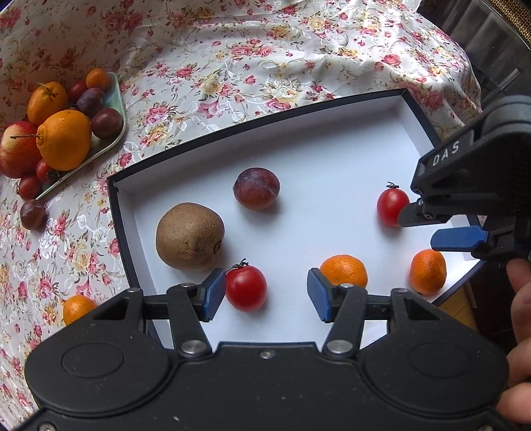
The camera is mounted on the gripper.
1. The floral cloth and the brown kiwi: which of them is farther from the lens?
The floral cloth
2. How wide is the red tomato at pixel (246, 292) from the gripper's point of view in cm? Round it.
3 cm
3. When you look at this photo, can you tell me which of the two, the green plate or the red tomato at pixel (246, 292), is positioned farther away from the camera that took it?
The green plate
